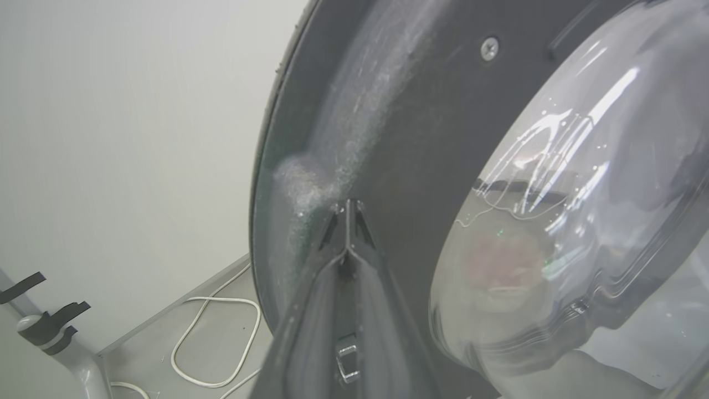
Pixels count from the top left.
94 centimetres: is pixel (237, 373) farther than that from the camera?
No
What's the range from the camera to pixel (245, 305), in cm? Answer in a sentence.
The range from the camera to pixel (245, 305) is 80.5 centimetres.
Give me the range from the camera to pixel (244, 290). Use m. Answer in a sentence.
Pixel (244, 290) is at a depth of 0.848 metres.
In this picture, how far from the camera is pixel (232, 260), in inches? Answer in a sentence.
The z-distance from the camera to pixel (232, 260) is 31.7 inches.
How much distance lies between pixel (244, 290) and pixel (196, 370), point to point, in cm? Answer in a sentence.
The vector from pixel (244, 290) to pixel (196, 370) has a length of 24.2 centimetres.
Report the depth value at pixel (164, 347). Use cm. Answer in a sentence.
Pixel (164, 347) has a depth from the camera of 70.9 centimetres.
